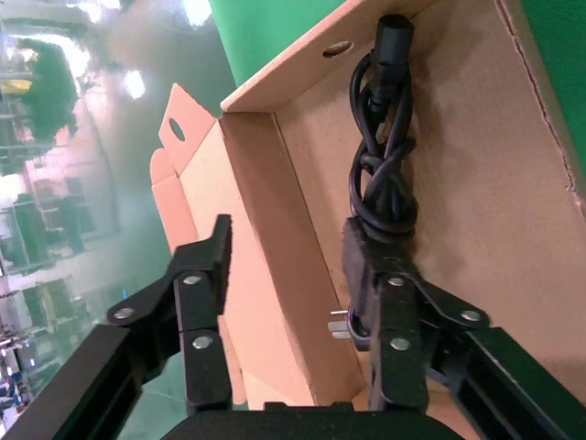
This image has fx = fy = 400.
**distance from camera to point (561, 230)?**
20.1 cm.

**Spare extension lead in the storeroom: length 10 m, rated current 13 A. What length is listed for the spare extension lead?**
10 m

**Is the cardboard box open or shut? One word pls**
Open

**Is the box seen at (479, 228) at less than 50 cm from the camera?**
Yes

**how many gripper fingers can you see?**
Two fingers

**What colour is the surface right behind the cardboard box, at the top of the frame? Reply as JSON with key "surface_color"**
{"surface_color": "green"}

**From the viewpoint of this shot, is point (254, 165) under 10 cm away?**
No

